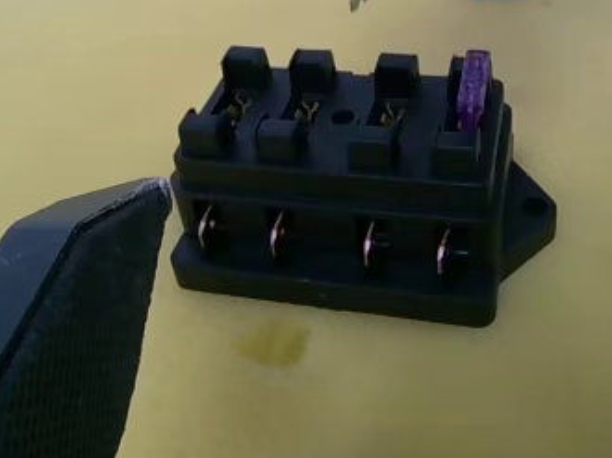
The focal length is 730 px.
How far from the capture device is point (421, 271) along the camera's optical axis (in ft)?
0.451

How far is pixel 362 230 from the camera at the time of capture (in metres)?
0.138

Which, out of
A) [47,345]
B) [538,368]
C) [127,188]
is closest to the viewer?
[47,345]

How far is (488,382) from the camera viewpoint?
124 millimetres

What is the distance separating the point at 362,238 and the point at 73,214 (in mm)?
67

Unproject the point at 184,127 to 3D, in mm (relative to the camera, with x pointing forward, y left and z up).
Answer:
(139, 23, 19)

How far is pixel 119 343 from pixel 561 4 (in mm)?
175

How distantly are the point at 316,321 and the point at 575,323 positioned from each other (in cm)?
4.8

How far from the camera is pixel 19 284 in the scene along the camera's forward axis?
0.070 m

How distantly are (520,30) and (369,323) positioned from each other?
10.8 centimetres

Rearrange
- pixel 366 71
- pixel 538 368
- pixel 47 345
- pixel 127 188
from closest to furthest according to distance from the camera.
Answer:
pixel 47 345 < pixel 127 188 < pixel 538 368 < pixel 366 71

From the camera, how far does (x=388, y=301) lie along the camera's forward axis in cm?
13.7

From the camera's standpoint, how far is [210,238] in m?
0.147

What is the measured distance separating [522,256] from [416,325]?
0.025 m

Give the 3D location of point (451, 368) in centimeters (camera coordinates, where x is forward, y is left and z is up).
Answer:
(12.8, -2.6, -2.4)

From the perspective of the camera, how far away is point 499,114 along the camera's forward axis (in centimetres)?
13.6

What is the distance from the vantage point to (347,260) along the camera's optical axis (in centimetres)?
14.3

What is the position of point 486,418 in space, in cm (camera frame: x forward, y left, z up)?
(12.0, -2.9, -3.0)

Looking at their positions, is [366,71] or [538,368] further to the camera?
[366,71]

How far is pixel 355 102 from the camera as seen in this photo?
14.1 cm

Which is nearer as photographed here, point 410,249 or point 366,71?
point 410,249
